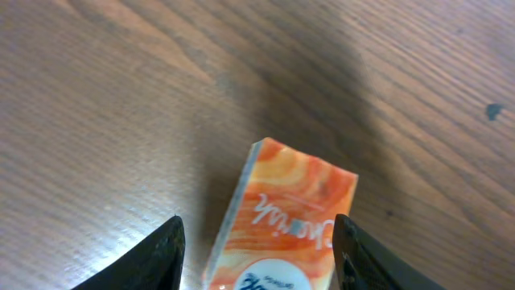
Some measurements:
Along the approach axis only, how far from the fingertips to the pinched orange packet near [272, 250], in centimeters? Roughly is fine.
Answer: 1 cm.
